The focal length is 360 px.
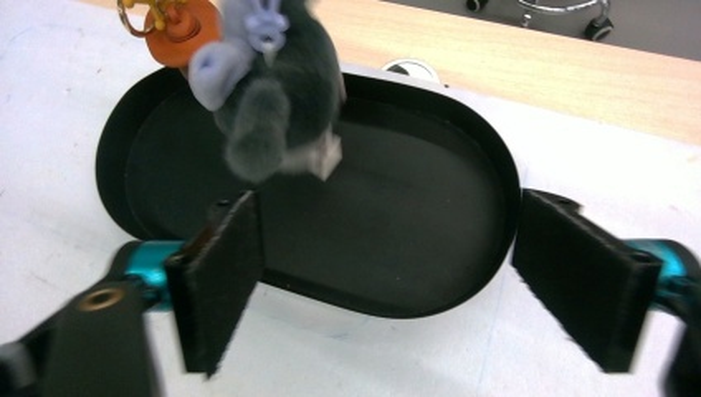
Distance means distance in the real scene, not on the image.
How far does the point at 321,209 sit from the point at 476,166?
0.376 ft

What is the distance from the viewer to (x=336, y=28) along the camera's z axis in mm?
332

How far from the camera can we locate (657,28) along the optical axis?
952 millimetres

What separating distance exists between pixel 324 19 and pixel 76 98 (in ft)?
0.763

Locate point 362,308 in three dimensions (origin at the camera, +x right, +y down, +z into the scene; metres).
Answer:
(0.008, 0.071, 0.232)

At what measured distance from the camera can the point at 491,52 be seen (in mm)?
307

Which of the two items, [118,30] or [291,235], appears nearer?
[291,235]

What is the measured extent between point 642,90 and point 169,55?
13.16 inches

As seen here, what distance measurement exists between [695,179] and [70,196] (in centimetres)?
45.5

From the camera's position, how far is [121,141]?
0.919 ft

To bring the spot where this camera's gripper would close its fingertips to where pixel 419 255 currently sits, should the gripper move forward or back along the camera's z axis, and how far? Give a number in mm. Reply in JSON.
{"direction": "forward", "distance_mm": 128}

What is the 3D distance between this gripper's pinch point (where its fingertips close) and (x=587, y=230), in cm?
5.5

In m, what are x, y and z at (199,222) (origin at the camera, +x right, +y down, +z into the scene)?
(-0.111, 0.018, 0.265)

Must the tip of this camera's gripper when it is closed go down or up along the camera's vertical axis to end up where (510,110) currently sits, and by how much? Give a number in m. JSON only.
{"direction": "up", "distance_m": 0.072}

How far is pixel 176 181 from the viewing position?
278 mm

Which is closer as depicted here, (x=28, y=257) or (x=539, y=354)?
(x=539, y=354)

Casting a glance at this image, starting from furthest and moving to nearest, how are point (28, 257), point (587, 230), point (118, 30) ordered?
point (118, 30)
point (28, 257)
point (587, 230)

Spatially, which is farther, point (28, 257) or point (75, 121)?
point (75, 121)

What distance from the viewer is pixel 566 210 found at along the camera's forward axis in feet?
0.278

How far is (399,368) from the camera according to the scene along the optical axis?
22.3 centimetres

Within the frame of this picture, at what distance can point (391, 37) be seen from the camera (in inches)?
12.75

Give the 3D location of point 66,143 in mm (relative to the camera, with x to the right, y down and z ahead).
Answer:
(-238, -46, 300)

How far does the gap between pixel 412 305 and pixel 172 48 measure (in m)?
0.194

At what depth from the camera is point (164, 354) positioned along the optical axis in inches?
9.47

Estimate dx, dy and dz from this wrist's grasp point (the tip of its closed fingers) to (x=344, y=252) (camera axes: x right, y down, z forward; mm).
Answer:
(-12, 31, 135)

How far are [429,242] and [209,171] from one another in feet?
0.570

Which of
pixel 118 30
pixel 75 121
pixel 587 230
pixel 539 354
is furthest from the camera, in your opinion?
pixel 118 30
